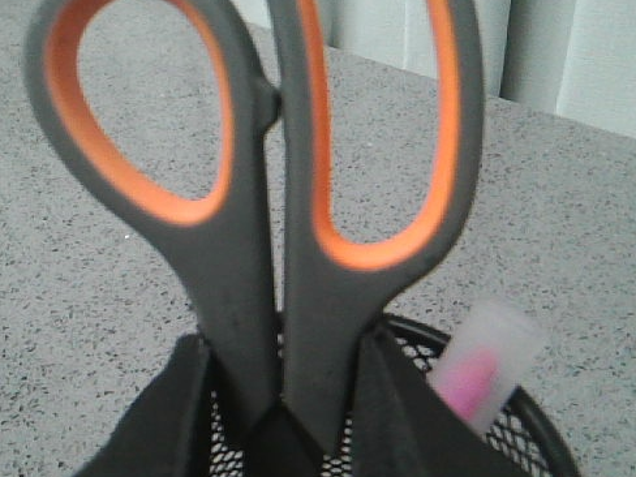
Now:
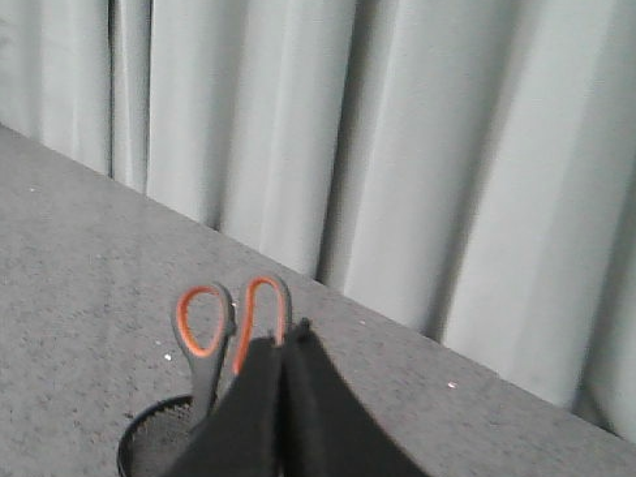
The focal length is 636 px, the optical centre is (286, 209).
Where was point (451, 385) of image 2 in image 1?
out of view
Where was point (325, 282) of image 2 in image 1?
[519, 99]
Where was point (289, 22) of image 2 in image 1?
out of view
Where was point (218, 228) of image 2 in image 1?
[337, 44]
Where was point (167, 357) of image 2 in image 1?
hidden
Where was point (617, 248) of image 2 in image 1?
out of view
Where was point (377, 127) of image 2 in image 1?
out of view
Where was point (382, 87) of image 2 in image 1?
out of view
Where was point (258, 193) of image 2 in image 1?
out of view
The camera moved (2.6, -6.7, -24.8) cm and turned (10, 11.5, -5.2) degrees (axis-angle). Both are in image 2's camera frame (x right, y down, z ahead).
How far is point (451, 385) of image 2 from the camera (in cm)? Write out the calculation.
In image 1: out of view, so can't triangulate
Depth by eye ≈ 58.1 cm
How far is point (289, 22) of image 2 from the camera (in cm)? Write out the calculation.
In image 1: out of view, so can't triangulate
Depth by eye ≈ 62.6 cm
